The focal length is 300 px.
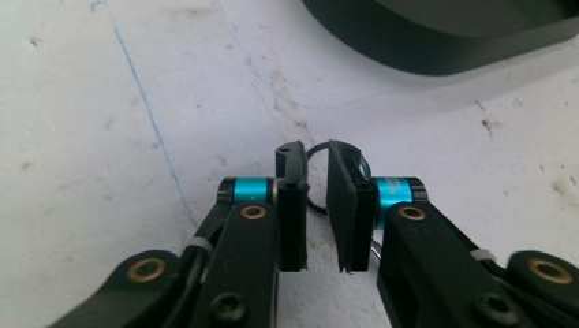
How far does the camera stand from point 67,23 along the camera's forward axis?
0.446 ft

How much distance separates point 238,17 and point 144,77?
0.065m

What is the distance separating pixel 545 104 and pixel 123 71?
256 millimetres

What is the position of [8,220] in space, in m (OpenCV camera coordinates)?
(-0.091, 0.018, 0.096)

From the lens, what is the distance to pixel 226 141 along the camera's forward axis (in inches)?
5.03

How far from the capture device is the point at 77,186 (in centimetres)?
10.5

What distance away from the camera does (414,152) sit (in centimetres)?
15.1

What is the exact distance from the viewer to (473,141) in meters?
0.165

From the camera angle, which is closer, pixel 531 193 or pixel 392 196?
pixel 392 196

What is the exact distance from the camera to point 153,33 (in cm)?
14.5

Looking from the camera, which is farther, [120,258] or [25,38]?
[25,38]

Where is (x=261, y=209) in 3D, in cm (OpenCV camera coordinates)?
(-0.7, 1.1, 7.4)

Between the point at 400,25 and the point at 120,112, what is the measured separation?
14.0 centimetres

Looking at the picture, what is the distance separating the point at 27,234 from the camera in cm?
9.5

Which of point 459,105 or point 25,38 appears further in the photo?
point 459,105

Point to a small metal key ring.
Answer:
[317,209]

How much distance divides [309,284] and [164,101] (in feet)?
0.319

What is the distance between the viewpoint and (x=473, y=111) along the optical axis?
0.580 feet
